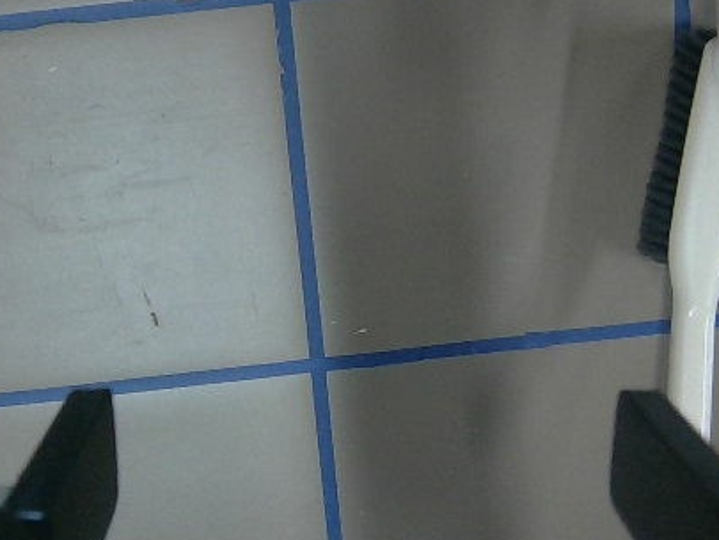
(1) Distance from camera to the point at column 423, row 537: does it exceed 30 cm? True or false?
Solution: true
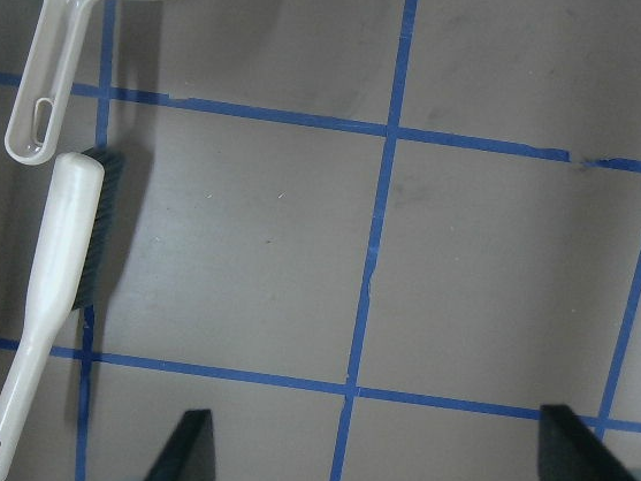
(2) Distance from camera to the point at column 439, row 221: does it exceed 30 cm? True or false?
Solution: true
